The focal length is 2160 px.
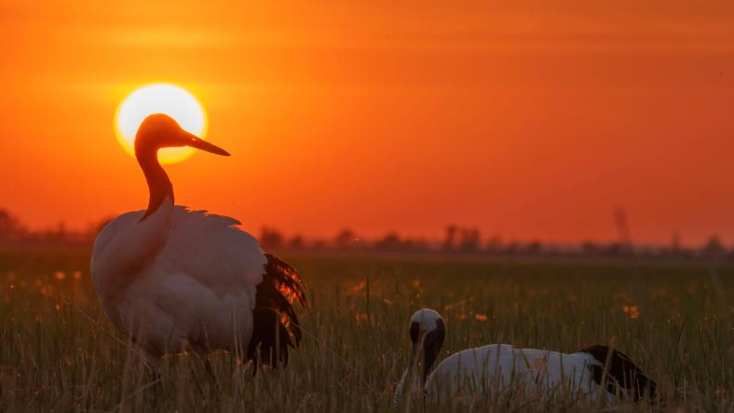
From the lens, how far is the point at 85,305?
82.8 ft

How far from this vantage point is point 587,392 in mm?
13912

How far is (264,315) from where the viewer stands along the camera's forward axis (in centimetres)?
1791

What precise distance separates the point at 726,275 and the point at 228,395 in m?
66.7

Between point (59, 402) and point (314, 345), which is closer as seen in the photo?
point (59, 402)

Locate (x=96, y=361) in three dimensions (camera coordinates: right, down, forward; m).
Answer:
(-2.06, 1.18, 16.45)

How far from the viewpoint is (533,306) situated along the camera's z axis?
93.4 feet

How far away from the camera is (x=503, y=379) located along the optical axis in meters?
13.8

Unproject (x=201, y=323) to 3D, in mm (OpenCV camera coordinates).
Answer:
(-1313, 932, 17180)

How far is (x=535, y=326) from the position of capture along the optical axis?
795 inches

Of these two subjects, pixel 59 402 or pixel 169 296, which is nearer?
pixel 59 402

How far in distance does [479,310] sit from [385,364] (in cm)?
1054

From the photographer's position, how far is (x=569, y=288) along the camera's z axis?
43.3 metres

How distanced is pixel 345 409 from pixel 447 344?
6.66 meters

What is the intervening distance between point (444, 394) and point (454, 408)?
246 cm

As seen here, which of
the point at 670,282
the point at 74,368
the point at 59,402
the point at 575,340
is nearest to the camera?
the point at 59,402

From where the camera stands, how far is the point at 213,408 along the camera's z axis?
12.1m

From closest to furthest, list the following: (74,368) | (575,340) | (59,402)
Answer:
(59,402) → (74,368) → (575,340)

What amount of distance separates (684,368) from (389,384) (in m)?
5.17

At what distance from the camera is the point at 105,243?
17.0 meters

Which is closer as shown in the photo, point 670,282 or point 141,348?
point 141,348

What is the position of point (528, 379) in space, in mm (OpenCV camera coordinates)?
(1061, 1138, 14216)

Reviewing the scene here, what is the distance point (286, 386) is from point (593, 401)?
1964mm
